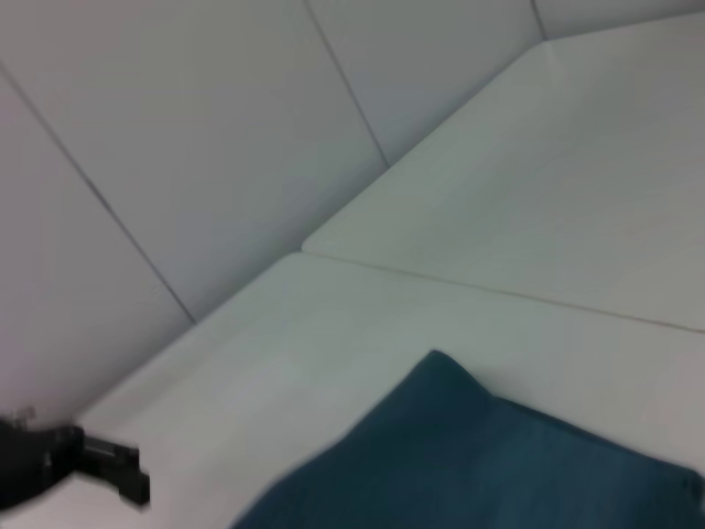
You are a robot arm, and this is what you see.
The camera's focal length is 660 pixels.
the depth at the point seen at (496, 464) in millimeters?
roughly 471 mm
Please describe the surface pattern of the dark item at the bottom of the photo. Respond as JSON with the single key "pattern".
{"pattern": "plain"}
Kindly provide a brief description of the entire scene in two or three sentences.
The photo shows a tilted view of smooth, pale panels separated by thin seams. A dark blue-green cloth-like item lies in the lower part of the view, and part of a black mechanical device is visible at the lower left. The image is slightly blurred and otherwise uncluttered.
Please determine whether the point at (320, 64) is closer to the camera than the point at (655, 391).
no
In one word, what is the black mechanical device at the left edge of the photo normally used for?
Gripping
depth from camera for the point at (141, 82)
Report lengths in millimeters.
roughly 866 mm
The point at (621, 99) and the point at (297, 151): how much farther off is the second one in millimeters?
roughly 146 mm
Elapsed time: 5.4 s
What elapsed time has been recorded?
The recorded elapsed time is 5.4 s.
